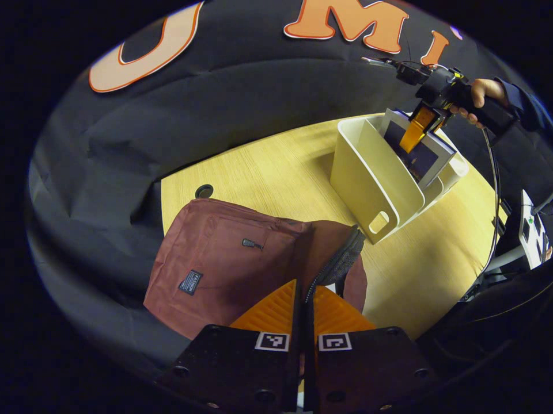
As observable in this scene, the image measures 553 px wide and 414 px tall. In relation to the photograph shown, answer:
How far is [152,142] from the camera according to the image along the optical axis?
0.38 metres

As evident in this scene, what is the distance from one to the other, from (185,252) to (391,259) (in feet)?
1.44

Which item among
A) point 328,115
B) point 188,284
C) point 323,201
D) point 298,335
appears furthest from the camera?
point 328,115

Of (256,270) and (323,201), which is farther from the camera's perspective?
(323,201)

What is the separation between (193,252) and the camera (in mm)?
310

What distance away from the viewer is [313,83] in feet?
1.31

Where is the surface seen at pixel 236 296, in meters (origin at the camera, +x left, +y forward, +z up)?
(0.072, 0.274, -0.172)

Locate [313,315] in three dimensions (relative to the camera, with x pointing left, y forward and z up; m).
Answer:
(-0.019, 0.087, -0.071)

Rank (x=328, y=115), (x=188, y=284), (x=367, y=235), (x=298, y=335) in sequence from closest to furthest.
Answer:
(x=298, y=335) < (x=188, y=284) < (x=367, y=235) < (x=328, y=115)

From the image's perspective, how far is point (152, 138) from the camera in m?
0.37

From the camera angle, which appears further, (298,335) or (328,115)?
(328,115)

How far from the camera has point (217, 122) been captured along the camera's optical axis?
43.2 cm

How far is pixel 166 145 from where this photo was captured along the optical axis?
0.42 m

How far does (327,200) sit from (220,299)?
0.36 m

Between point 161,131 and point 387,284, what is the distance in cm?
68.6

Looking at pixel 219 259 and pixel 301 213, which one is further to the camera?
pixel 301 213

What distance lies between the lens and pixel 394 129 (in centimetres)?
30.0

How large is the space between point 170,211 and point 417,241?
687 millimetres

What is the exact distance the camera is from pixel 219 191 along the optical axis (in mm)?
503

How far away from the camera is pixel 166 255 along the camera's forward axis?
301 mm

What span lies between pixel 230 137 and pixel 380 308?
643 mm

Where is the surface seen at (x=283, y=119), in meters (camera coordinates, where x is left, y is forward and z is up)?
(-0.015, 0.522, 0.312)

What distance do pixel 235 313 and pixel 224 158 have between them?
504 millimetres
